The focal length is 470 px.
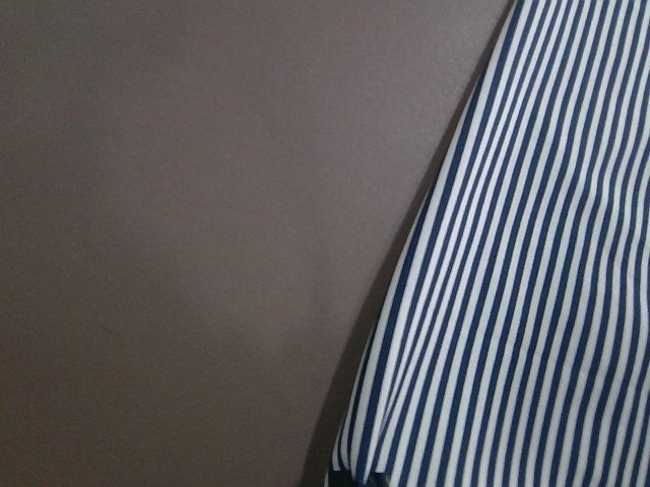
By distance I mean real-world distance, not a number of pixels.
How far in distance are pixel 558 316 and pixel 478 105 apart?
0.097 metres

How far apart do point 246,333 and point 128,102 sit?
0.306 feet

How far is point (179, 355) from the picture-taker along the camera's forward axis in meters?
0.163

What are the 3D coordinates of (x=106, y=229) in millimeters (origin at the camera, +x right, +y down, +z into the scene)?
(-76, -6, 163)

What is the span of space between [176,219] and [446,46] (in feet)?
0.449

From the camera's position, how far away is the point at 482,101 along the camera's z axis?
206 millimetres

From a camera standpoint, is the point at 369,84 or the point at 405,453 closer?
the point at 405,453

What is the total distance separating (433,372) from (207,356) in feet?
0.277

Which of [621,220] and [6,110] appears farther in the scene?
[621,220]

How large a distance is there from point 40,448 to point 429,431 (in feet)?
0.436

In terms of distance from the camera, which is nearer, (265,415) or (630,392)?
(265,415)

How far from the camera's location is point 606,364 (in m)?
0.200

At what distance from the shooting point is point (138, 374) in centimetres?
15.9

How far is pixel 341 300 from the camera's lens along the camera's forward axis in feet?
0.584

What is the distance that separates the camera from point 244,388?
16.6 cm

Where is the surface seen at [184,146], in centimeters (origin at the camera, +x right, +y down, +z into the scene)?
(-5.2, -3.7, 17.3)

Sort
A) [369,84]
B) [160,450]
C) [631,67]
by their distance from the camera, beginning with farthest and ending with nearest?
[631,67] > [369,84] > [160,450]

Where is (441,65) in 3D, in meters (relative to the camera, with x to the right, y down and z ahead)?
(0.050, -0.078, 0.204)

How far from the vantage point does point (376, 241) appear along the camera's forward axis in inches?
7.28

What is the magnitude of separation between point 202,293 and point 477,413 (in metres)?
0.115

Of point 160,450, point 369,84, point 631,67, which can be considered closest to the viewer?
point 160,450

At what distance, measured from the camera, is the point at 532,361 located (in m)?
0.195

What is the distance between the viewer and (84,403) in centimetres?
15.4
